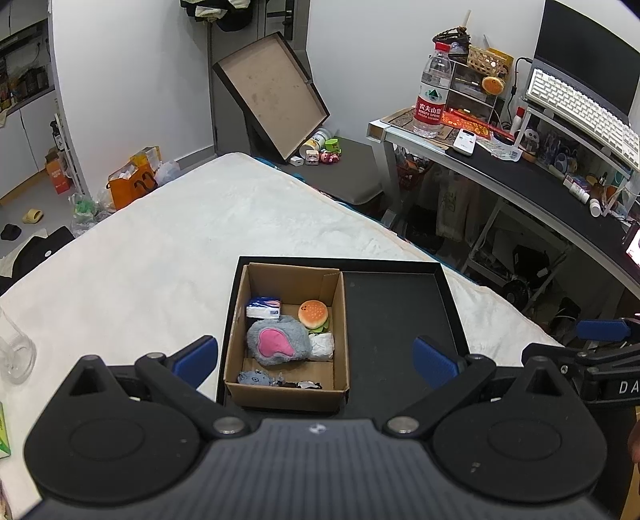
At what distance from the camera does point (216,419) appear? Roughly 60 millimeters.
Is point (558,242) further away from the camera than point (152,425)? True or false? True.
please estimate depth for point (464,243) Roughly 959 millimeters.
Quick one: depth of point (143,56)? Roughly 1089 millimeters.
